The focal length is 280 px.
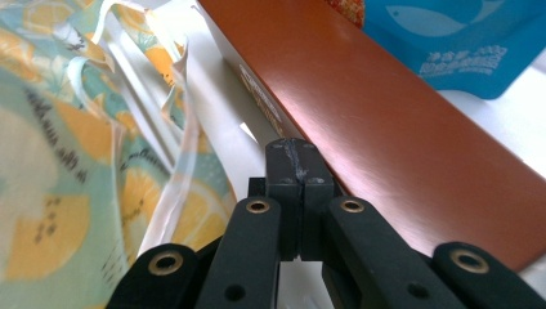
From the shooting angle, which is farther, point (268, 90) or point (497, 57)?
point (497, 57)

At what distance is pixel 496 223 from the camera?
0.07 m

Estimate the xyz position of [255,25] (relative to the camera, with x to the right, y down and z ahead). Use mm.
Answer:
(-8, -63, 136)

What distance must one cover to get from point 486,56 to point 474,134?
7.1 cm

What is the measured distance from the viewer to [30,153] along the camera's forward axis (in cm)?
7.7

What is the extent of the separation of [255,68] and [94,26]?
0.12 m

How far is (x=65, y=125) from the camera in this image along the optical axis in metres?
0.09

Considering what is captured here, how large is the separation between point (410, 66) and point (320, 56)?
0.06 meters

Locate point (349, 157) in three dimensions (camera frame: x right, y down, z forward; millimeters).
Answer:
(25, 1, 90)

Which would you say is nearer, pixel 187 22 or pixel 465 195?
pixel 465 195

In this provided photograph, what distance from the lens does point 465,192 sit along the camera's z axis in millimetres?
81

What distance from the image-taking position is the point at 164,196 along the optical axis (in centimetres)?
8.1

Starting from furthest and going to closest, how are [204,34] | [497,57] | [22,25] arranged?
[204,34] > [22,25] > [497,57]

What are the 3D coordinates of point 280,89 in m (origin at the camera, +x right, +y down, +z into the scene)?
(0.003, -0.025, 0.107)

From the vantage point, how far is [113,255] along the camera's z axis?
9.3cm

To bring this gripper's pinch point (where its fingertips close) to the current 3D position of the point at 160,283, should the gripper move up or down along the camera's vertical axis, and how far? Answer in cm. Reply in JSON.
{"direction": "down", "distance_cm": 1.7}

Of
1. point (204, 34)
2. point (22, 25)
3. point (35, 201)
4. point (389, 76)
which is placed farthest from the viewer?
point (204, 34)

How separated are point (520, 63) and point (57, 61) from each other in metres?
0.23

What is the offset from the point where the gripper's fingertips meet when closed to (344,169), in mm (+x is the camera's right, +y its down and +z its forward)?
(14, -2, -25)

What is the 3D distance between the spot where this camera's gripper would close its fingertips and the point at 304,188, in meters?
0.04

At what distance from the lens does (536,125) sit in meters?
0.14

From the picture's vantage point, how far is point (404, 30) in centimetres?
13.1

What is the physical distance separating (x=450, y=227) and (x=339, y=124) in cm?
4.4

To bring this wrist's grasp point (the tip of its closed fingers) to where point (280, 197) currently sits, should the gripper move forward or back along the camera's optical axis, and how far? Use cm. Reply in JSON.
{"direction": "back", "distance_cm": 3.7}

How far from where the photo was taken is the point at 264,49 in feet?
0.40

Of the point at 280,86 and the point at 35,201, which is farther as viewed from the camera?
the point at 280,86

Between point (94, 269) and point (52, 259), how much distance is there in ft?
0.05
